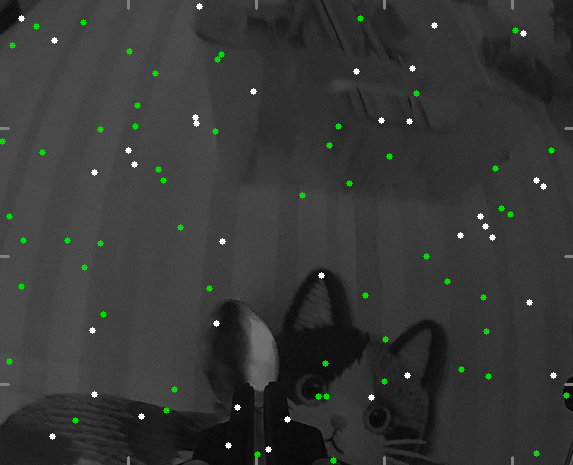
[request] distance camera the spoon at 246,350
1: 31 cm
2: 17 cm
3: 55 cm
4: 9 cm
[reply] 2
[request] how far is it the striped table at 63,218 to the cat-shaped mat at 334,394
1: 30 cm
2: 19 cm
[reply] 2
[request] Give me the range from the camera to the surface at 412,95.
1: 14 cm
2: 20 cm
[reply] 1
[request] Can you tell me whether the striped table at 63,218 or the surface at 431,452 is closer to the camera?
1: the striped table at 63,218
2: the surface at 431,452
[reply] 2
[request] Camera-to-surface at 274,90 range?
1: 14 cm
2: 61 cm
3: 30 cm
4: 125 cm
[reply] 1
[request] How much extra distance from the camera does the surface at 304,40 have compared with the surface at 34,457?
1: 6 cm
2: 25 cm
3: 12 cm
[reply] 3
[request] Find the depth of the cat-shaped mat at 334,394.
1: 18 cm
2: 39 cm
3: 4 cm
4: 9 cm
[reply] 1
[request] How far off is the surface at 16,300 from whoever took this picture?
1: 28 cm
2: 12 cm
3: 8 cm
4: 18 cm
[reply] 4
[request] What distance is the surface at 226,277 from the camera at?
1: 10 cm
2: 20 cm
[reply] 2
